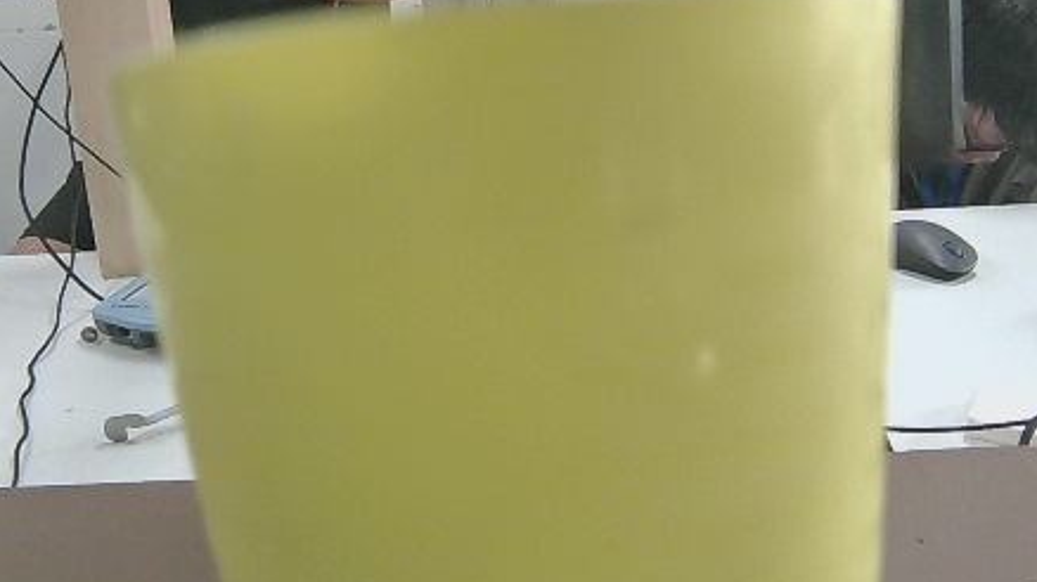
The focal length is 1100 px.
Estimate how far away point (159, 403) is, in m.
0.923
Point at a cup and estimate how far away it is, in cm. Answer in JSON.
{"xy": [522, 282], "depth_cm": 9.2}
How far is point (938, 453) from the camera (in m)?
0.585
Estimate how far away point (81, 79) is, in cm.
115.8
